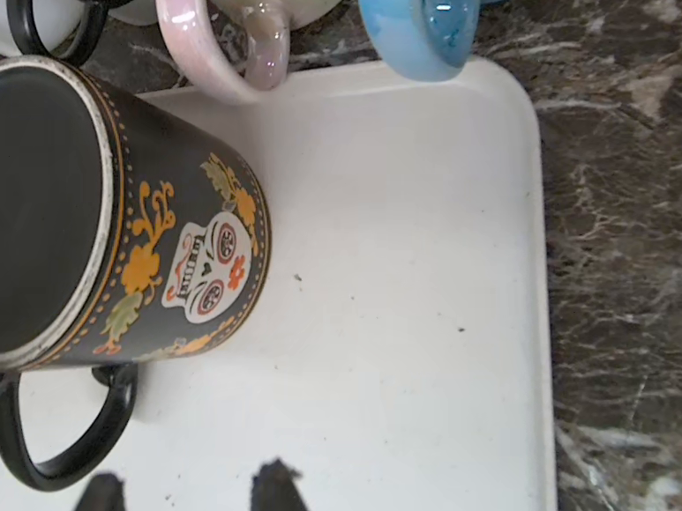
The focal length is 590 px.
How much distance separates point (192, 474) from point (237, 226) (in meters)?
0.113

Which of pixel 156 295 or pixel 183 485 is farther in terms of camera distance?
pixel 183 485

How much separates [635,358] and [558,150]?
70mm

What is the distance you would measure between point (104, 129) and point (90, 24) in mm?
129

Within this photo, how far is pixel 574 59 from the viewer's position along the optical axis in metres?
0.243

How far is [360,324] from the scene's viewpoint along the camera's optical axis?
256mm

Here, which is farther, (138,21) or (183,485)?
(138,21)

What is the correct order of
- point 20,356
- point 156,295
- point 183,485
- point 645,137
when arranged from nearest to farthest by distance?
point 20,356
point 156,295
point 645,137
point 183,485

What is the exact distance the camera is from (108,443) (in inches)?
9.96

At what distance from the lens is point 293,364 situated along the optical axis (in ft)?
0.864

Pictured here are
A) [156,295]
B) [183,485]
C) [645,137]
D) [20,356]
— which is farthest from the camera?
[183,485]

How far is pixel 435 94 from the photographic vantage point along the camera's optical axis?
9.90 inches

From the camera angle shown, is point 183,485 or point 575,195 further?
point 183,485

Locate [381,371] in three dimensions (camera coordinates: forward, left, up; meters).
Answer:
(0.252, -0.012, -0.041)

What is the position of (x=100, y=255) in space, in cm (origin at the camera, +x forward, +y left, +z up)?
(16.3, 7.0, -0.1)

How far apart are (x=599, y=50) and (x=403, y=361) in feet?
0.427

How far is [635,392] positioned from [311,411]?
111 mm

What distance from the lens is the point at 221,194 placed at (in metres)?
0.223

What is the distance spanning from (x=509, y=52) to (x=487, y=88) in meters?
0.019

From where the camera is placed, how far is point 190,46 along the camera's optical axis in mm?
191

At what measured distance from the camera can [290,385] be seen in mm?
263

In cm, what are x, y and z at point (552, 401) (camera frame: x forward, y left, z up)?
(22.7, -6.5, -4.2)

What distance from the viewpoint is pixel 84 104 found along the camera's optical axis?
0.559 ft
